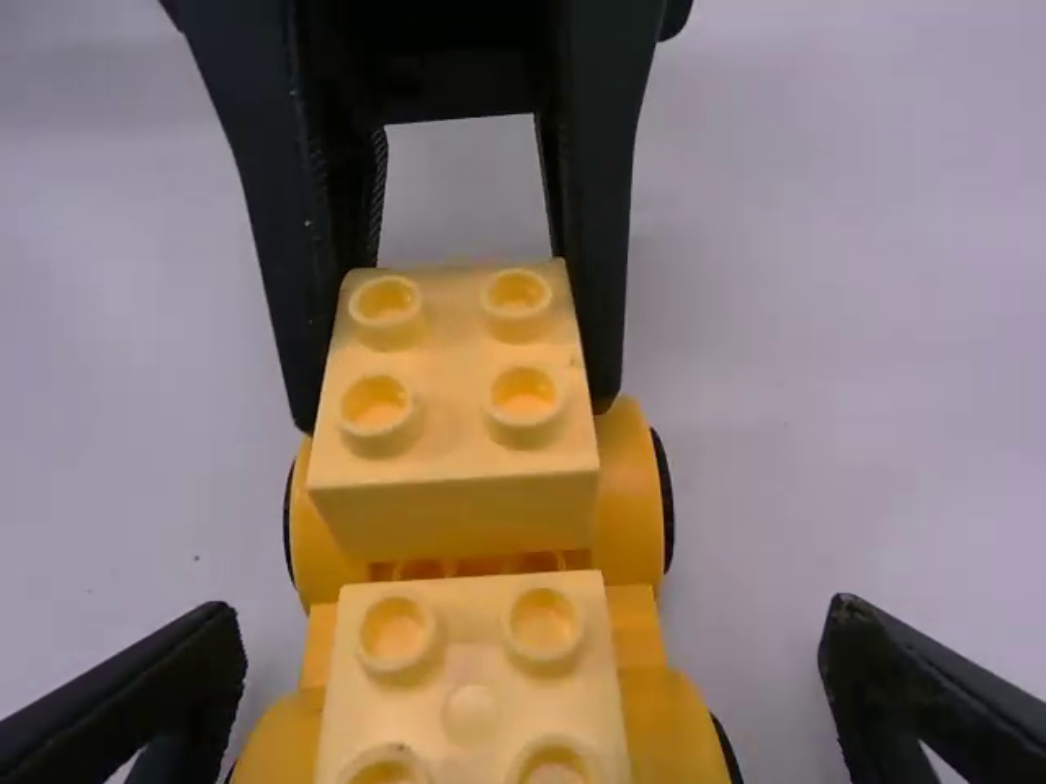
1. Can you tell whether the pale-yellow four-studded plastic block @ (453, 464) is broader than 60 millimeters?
no
